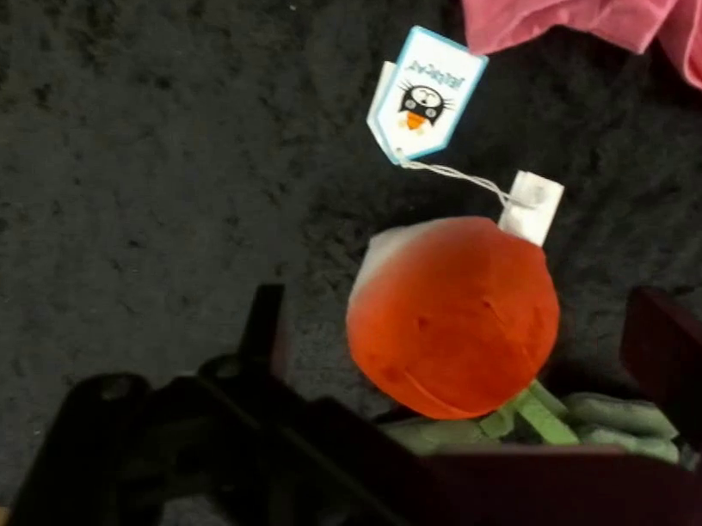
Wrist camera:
Question: How long would the paper tag @ (418, 106) be if I held it up to a ruler? (in cm)
Answer: 5.4 cm

Question: From this photo, how wide is the paper tag @ (418, 106)? (in cm)
Answer: 3.6 cm

Question: Checking: how far is the paper tag @ (418, 106) from my camera right now? (in cm)
Answer: 26.4 cm

